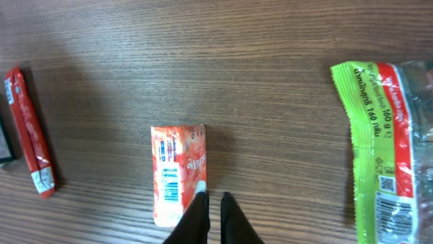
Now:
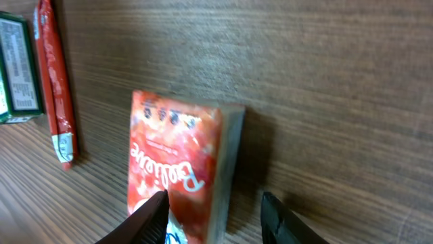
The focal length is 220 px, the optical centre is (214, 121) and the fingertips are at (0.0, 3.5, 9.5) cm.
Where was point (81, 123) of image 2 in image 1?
[57, 158]
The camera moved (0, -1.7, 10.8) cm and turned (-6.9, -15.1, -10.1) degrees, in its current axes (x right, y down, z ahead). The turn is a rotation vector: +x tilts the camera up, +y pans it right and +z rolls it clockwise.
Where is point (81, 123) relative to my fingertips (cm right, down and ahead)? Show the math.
Match in image 1: (57, 158)
Lens distortion: small
With the camera's turn undone = (57, 158) rotated by (6.9, 15.1, 10.1) degrees = (131, 109)
Shift in x = 131 − 81 = 50 px
Pixels from centre = 131 − 214 = -83 px
Depth = (focal length × move right − pixels from centre × move ahead) ÷ shift = (220 × 0 − (-83) × 10.8) ÷ 50 = (0 − (-896.4)) ÷ 50 = 896.4 ÷ 50 = 17.9 cm
Right of the camera = (x − centre x) × depth ÷ focal length = (81 − 214) × 17.9 ÷ 220 = -10.8 cm
Down from the camera = (y − centre y) × depth ÷ focal length = (123 − 121) × 17.9 ÷ 220 = 0.2 cm
From the fingertips = (right, down, depth) − fingertips = (-10.8, 0.2, 17.9) − (0.0, 3.5, 9.5) = (-10.8, -3.3, 8.4) cm
Between the fingers? no
